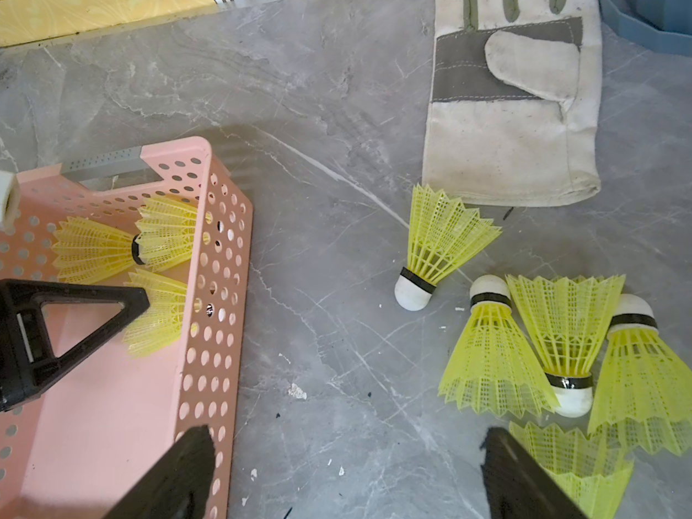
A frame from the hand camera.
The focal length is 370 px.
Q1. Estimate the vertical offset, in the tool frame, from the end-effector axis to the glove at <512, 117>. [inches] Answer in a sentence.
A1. Nudge it 1.3 inches up.

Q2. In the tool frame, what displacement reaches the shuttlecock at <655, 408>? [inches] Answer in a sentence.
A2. The hand-frame displacement from the fingertips to the shuttlecock at <655, 408> is 6.1 inches to the right, 2.5 inches down and 2.6 inches forward.

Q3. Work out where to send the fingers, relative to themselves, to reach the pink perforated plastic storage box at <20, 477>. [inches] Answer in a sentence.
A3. I'd say 10.5 inches to the left, 8.6 inches down and 5.0 inches forward.

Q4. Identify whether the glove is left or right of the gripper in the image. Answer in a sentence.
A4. I'd say right.

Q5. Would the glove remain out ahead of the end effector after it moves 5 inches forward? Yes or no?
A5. Yes.

